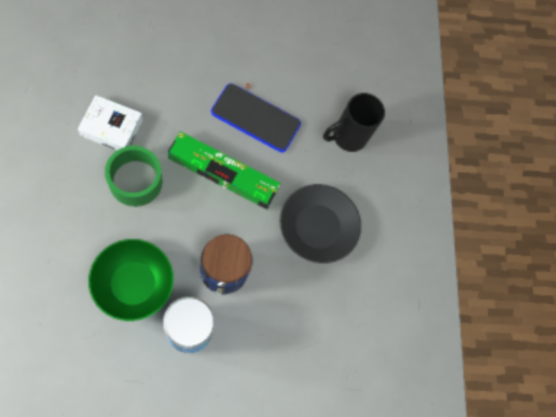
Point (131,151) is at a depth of 93 centimetres.
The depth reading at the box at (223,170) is 96 centimetres.
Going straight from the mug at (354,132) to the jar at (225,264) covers 33 centimetres.
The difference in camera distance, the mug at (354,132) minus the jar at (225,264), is 13 centimetres.
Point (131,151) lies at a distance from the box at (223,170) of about 16 centimetres.
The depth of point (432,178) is 105 centimetres.
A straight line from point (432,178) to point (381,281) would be 22 centimetres long.
